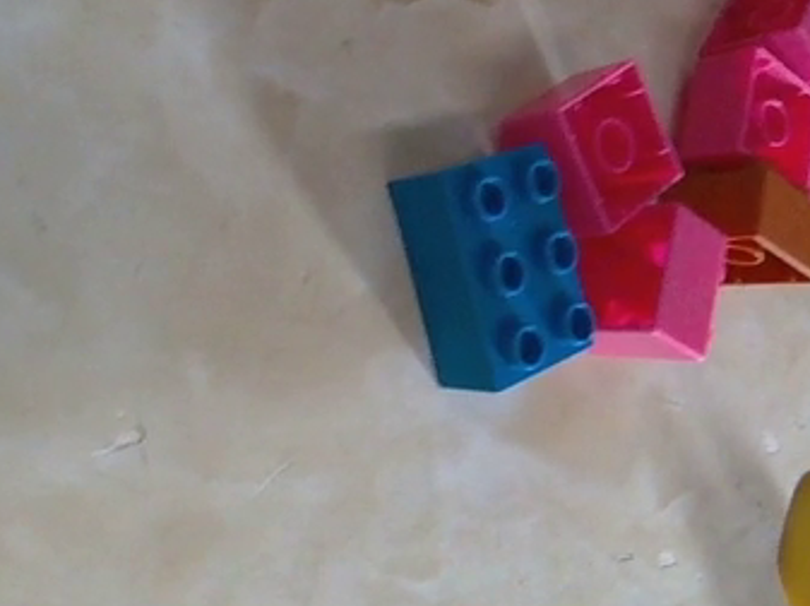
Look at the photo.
In this image, the closer of the orange brick @ (772, 222) and the pink brick @ (650, 275) to the gripper's fingertips is the pink brick.
Of the pink lego @ (597, 126) and the blue lego @ (491, 246), the object located farther from the end-effector's fingertips is the pink lego.
